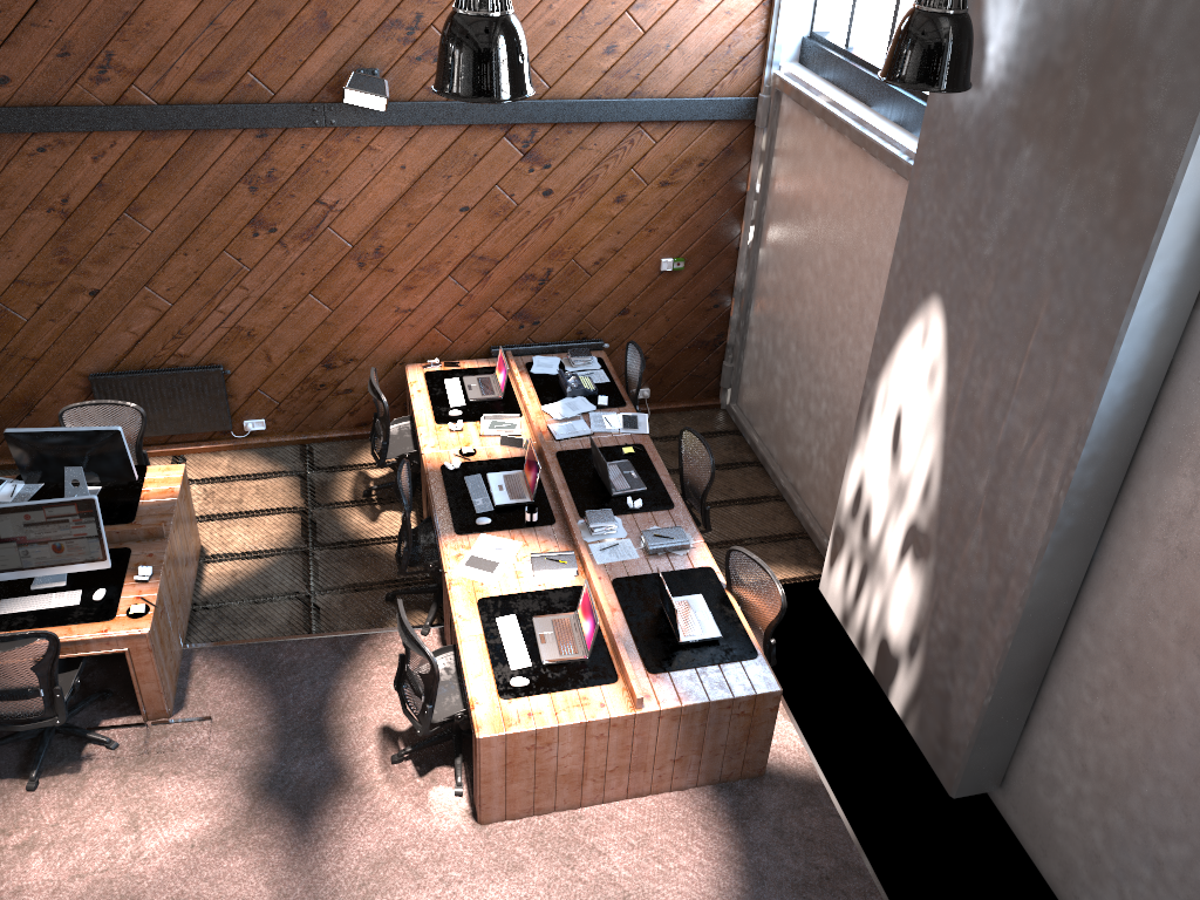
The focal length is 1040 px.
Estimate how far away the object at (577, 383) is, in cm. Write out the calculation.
Edge pixels: (559, 384), (595, 384)
True size ~ 29.1 cm
Apparent size = 595 - 559 = 36 px
Distance from the camera = focal length * true size / apparent size = 1040 * 29.1 / 36 = 840.7 cm
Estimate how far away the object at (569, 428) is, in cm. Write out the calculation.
Edge pixels: (550, 432), (588, 424)
True size ~ 29.8 cm
Apparent size = sqrt((588 - 550)**2 + (432 - 424)**2) = 39 px
Distance from the camera = focal length * true size / apparent size = 1040 * 29.8 / 39 = 794.7 cm
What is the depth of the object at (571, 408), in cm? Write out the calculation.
Edge pixels: (547, 414), (588, 400)
True size ~ 34.6 cm
Apparent size = sqrt((588 - 547)**2 + (414 - 400)**2) = 43 px
Distance from the camera = focal length * true size / apparent size = 1040 * 34.6 / 43 = 836.8 cm
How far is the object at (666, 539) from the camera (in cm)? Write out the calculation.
Edge pixels: (641, 541), (692, 539)
True size ~ 34.1 cm
Apparent size = sqrt((692 - 641)**2 + (541 - 539)**2) = 51 px
Distance from the camera = focal length * true size / apparent size = 1040 * 34.1 / 51 = 695.4 cm
